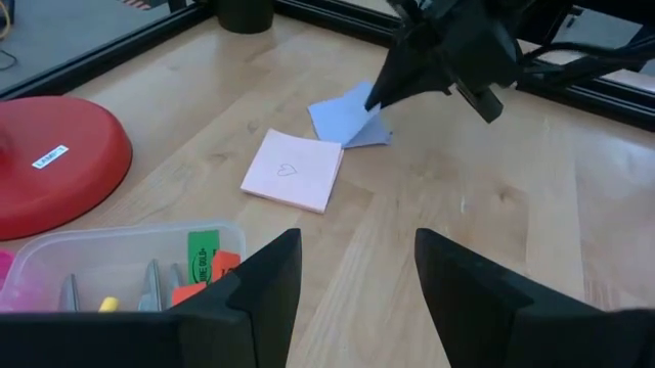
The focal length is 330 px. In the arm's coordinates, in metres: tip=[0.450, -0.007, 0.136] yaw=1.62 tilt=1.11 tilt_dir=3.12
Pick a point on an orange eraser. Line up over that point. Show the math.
Orange eraser: at (223, 262)
Where the gripper would land: (318, 365)
Error right in the image ~ -0.066 m
Error up in the image ~ 0.049 m
Image right, in the arm's axes = (cos(yaw), sin(yaw)) = (cos(1.62), sin(1.62)) = (-0.049, 0.999)
Image up, in the arm's axes = (-sin(yaw), cos(yaw)) = (-0.999, -0.049)
Move = error right * image right + error up * image up = -0.066 * (-0.049, 0.999) + 0.049 * (-0.999, -0.049) = (-0.046, -0.068) m
New position = tip + move = (0.450, -0.007) + (-0.046, -0.068) = (0.404, -0.075) m
Distance to move = sqrt((-0.046)**2 + (-0.068)**2) = 0.082 m
Lined up before moving (within 0.02 m)? 0.082 >= 0.02, so no
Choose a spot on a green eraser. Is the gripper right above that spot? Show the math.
Green eraser: at (203, 241)
Where the gripper would land: (318, 365)
Error right in the image ~ -0.084 m
Error up in the image ~ 0.065 m
Image right, in the arm's axes = (cos(yaw), sin(yaw)) = (cos(1.62), sin(1.62)) = (-0.049, 0.999)
Image up, in the arm's axes = (-sin(yaw), cos(yaw)) = (-0.999, -0.049)
Move = error right * image right + error up * image up = -0.084 * (-0.049, 0.999) + 0.065 * (-0.999, -0.049) = (-0.061, -0.087) m
New position = tip + move = (0.450, -0.007) + (-0.061, -0.087) = (0.389, -0.094) m
Distance to move = sqrt((-0.061)**2 + (-0.087)**2) = 0.106 m
Lined up (within 0.02 m)? 0.106 >= 0.02, so no
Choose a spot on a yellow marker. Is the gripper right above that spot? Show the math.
Yellow marker: at (110, 303)
Where the gripper would land: (318, 365)
Error right in the image ~ -0.135 m
Error up in the image ~ 0.028 m
Image right, in the arm's axes = (cos(yaw), sin(yaw)) = (cos(1.62), sin(1.62)) = (-0.049, 0.999)
Image up, in the arm's axes = (-sin(yaw), cos(yaw)) = (-0.999, -0.049)
Move = error right * image right + error up * image up = -0.135 * (-0.049, 0.999) + 0.028 * (-0.999, -0.049) = (-0.021, -0.136) m
New position = tip + move = (0.450, -0.007) + (-0.021, -0.136) = (0.429, -0.143) m
Distance to move = sqrt((-0.021)**2 + (-0.136)**2) = 0.138 m
Lined up (within 0.02 m)? 0.138 >= 0.02, so no
